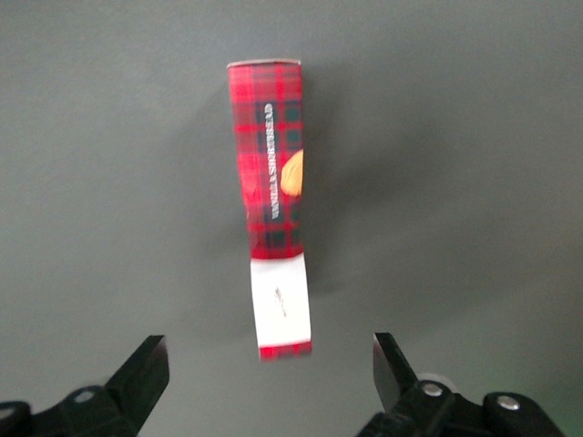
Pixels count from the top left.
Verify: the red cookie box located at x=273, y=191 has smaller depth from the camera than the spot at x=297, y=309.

Yes

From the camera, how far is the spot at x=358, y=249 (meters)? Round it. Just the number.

0.36

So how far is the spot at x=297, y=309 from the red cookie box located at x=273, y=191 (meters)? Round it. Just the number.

0.09

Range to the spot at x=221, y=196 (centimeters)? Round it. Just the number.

32

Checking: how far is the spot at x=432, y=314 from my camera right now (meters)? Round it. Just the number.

0.40

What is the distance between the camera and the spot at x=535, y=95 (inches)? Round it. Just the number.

12

